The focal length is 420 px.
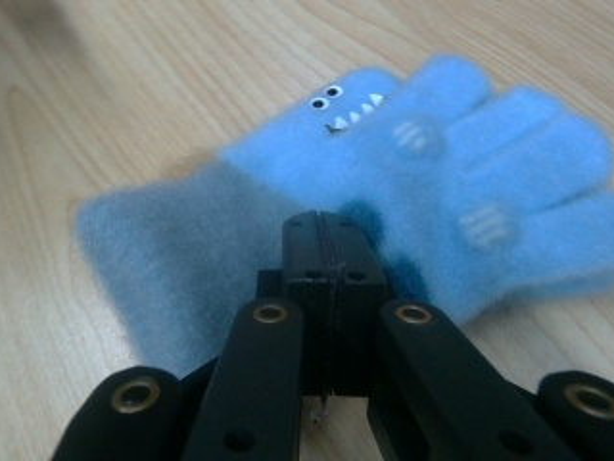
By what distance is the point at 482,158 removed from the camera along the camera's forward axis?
0.112 meters

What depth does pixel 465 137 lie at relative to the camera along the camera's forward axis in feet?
0.377

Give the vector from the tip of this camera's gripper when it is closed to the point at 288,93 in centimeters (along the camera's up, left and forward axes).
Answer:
(5.5, 0.7, 2.9)

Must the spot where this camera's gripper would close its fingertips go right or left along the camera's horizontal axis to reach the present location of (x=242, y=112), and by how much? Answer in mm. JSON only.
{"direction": "left", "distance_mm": 22}

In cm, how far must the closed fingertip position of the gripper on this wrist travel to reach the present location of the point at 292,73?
7.1

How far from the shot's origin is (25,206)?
0.128m

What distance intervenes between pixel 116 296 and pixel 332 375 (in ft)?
0.226

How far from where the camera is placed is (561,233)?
104mm

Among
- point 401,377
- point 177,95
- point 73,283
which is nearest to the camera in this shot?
point 401,377

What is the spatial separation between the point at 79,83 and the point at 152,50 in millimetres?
29

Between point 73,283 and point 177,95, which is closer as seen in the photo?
point 73,283

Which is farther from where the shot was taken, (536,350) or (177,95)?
(177,95)

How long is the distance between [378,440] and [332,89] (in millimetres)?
86

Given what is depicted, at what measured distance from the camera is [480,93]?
0.123 metres

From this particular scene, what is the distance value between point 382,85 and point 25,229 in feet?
0.383

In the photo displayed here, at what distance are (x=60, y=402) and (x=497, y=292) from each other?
4.43 inches

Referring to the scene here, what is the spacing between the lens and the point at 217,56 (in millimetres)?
148

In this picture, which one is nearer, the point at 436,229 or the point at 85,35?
the point at 436,229

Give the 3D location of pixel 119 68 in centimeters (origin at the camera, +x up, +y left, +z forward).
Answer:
(6.0, 6.9, 14.8)

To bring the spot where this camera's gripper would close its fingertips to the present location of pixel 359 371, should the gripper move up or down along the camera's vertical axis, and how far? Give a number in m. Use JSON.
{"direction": "down", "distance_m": 0.018}

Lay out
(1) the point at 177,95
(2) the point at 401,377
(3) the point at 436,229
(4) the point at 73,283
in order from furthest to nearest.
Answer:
(1) the point at 177,95 > (4) the point at 73,283 > (3) the point at 436,229 > (2) the point at 401,377

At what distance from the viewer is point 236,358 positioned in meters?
0.061

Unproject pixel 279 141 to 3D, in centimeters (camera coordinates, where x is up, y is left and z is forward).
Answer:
(2.3, 0.7, 10.6)

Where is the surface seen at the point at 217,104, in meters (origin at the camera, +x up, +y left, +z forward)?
(0.043, 0.031, 0.141)

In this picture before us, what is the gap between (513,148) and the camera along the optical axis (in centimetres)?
11.3

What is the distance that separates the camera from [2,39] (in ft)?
0.510

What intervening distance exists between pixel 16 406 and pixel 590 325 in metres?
0.153
